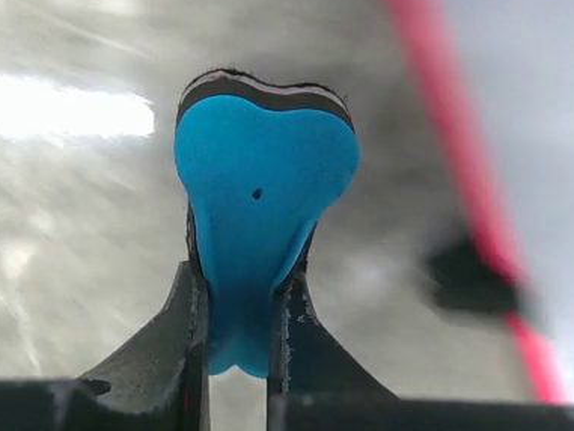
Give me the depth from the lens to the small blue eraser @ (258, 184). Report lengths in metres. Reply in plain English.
That's 0.118 m.
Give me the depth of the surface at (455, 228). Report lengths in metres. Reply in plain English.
That's 0.187 m.
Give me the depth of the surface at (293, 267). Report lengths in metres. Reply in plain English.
That's 0.125 m.
